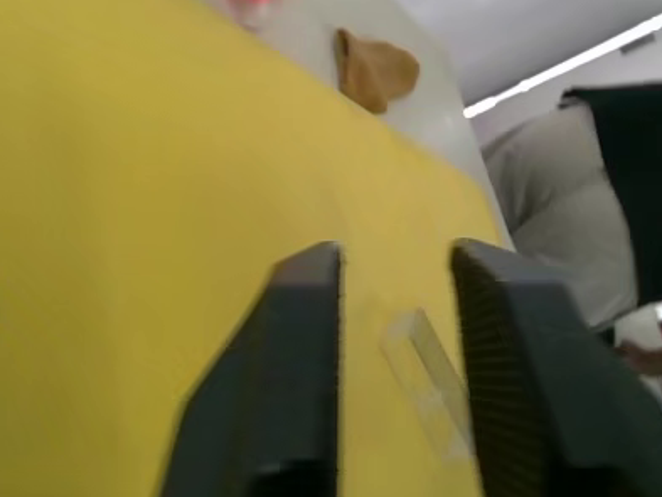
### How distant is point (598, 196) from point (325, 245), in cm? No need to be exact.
101 centimeters

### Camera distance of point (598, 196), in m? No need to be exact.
1.01 meters

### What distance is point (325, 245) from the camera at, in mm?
98 millimeters

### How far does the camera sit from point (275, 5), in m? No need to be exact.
0.50 meters

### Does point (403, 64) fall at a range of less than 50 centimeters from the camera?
No

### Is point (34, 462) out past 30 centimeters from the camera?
No

